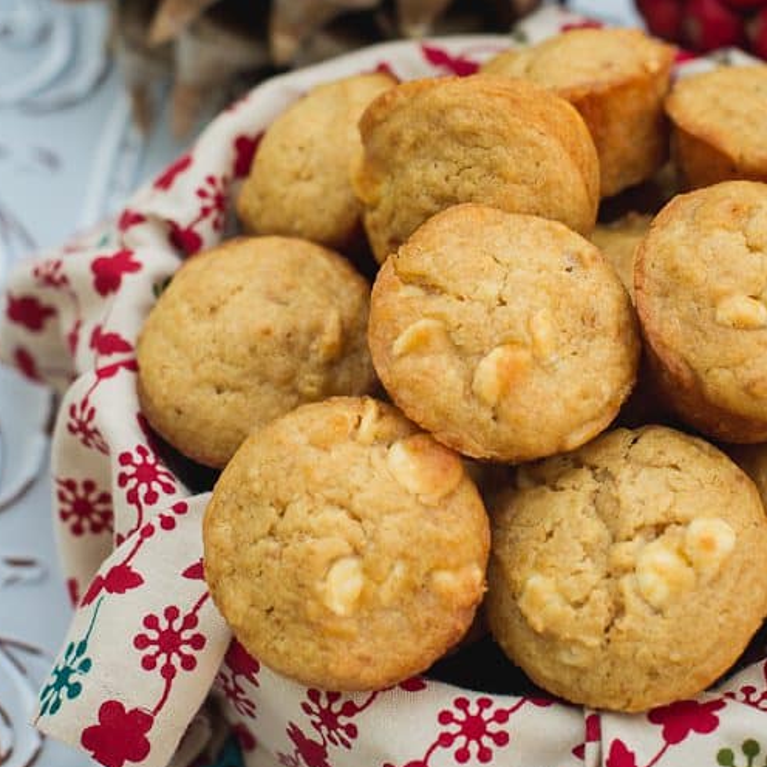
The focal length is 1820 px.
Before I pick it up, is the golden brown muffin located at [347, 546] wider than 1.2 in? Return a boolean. true
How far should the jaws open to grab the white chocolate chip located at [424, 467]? ~0.4 in
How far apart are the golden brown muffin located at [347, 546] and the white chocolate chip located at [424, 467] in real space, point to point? ~0.7 in
